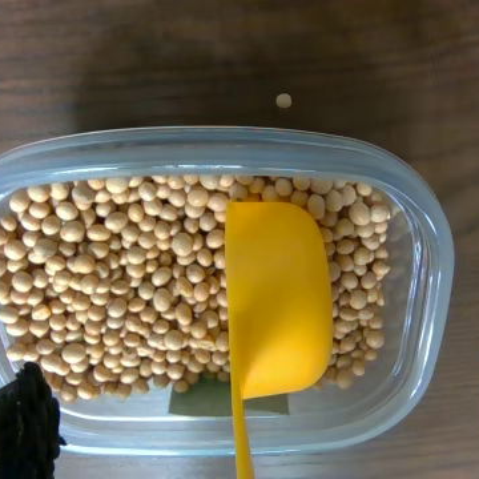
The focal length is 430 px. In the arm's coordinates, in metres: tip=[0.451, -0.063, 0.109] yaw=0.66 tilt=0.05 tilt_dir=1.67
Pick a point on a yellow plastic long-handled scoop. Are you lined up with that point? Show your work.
Yellow plastic long-handled scoop: pixel (277, 266)
Where the gripper would land: (250, 304)
Error right in the picture ≈ 0.009 m
Error up in the picture ≈ 0.010 m
Picture right, in the arm's axes = (cos(yaw), sin(yaw)) = (cos(0.66), sin(0.66)) = (0.790, 0.613)
Picture up, in the arm's axes = (-sin(yaw), cos(yaw)) = (-0.613, 0.790)
Move = error right × picture right + error up × picture up = 0.009 × (0.790, 0.613) + 0.010 × (-0.613, 0.790) = (0.001, 0.013) m
New position = tip + move = (0.451, -0.063) + (0.001, 0.013) = (0.452, -0.050) m
Length of the move = √(0.001² + 0.013²) = 0.013 m
Lined up (within 0.02 m)? 0.013 < 0.02, so yes
